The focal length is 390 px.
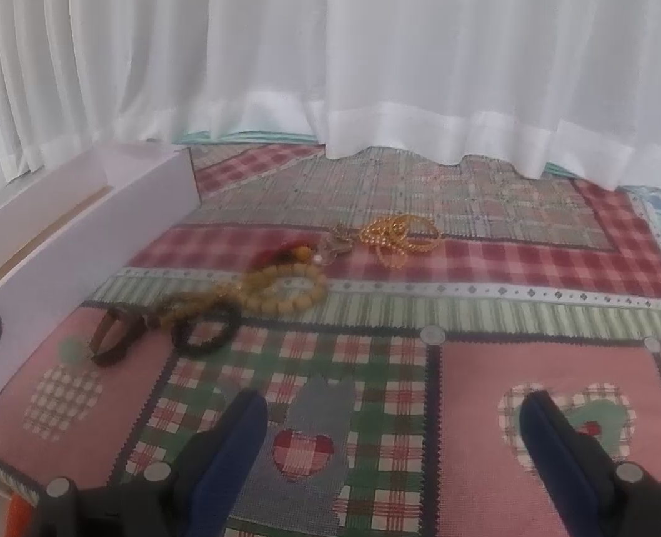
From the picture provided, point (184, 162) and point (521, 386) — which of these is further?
point (184, 162)

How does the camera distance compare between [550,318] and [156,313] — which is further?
[156,313]

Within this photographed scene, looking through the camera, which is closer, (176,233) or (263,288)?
(263,288)

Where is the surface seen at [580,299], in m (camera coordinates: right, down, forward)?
(0.274, 0.032, 0.359)

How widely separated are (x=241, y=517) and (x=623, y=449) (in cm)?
31.0

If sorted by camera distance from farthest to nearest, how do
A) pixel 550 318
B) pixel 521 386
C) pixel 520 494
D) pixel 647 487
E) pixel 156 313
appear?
pixel 156 313 → pixel 550 318 → pixel 521 386 → pixel 520 494 → pixel 647 487

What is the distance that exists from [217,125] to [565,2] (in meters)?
0.70

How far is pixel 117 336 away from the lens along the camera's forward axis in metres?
0.38

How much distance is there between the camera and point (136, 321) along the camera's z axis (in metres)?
0.38

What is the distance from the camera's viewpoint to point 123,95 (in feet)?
2.37

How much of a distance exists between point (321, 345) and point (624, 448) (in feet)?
0.96

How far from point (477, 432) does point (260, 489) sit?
174 millimetres

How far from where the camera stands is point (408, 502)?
23.1 centimetres

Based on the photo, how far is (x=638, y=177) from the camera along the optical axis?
54.8 centimetres

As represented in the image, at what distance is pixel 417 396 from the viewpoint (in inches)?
11.73

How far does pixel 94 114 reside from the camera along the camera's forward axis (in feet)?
2.52

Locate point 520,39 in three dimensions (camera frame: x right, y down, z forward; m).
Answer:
(0.292, -0.383, 0.488)

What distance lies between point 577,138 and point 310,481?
25.99 inches

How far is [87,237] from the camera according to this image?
415mm

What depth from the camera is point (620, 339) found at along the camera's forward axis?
12.23 inches

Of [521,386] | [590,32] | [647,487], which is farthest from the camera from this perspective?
[590,32]

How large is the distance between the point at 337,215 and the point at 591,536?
491 millimetres

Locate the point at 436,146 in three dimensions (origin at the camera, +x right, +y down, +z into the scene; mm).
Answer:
(176, -211, 616)
